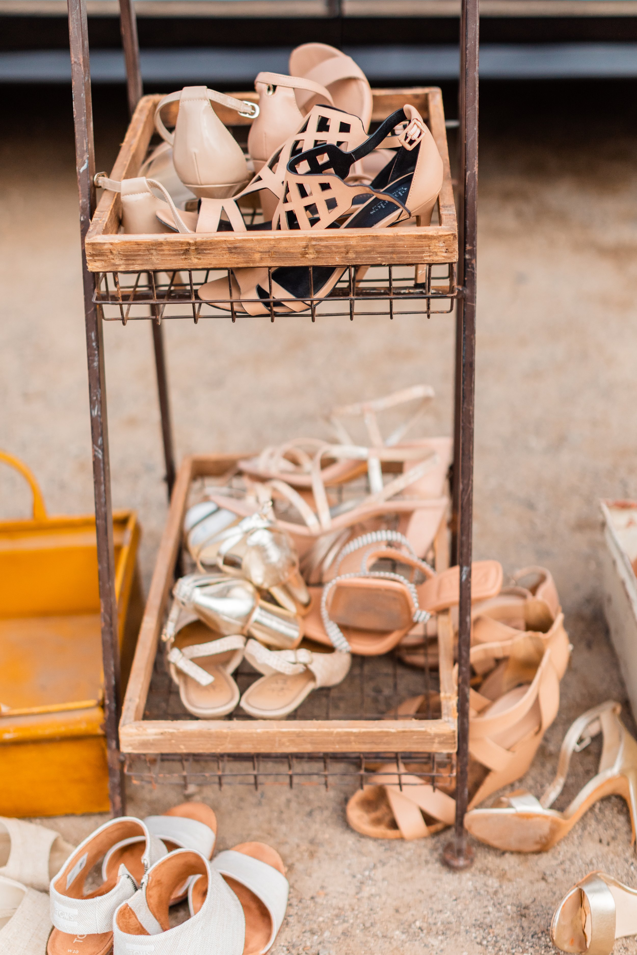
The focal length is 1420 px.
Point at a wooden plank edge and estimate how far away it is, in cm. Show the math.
Location: (288, 736)
Edges: (119, 736), (454, 736)
Size in pixels = 454 − 119 = 335 px
Physical size ≈ 28.7 cm
Depth = focal length × physical size ÷ size in pixels = 1420 × 28.7 ÷ 335 = 121.7 cm
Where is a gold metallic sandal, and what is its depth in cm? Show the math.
Location: (238, 609)
Edges: (176, 584), (302, 637)
Size in pixels = √((302 − 176)² + (637 − 584)²) = 137 px
Physical size ≈ 12.7 cm
Depth = focal length × physical size ÷ size in pixels = 1420 × 12.7 ÷ 137 = 131.6 cm
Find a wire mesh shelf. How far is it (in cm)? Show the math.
Location: (340, 300)
Edges: (94, 300), (458, 288)
Size in pixels = √((458 − 94)² + (300 − 288)²) = 364 px
Physical size ≈ 29.7 cm
Depth = focal length × physical size ÷ size in pixels = 1420 × 29.7 ÷ 364 = 115.9 cm
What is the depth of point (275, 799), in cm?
136.2
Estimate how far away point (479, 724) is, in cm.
128.9
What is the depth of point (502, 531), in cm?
170.6
